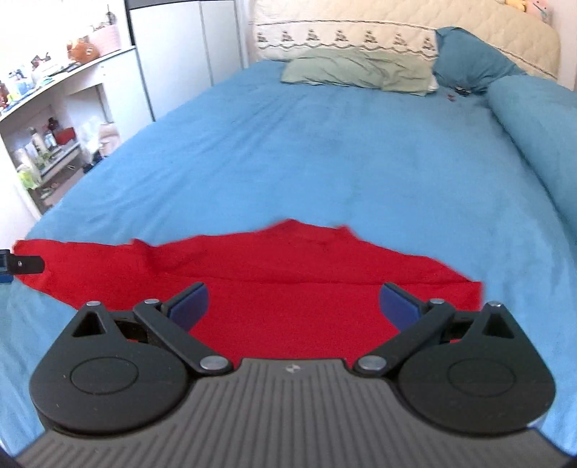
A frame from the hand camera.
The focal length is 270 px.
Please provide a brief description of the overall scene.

The photo shows a bed in a bedroom, with a long-sleeved garment spread out across its sheet and pillows arranged near the headboard. White furniture holding assorted small items stands to the left, and dark gripper jaws are visible along the lower edge.

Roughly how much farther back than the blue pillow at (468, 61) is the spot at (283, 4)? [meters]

roughly 0.221 metres

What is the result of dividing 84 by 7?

12

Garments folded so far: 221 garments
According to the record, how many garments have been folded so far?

221 garments

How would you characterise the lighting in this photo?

Bright and fairly even

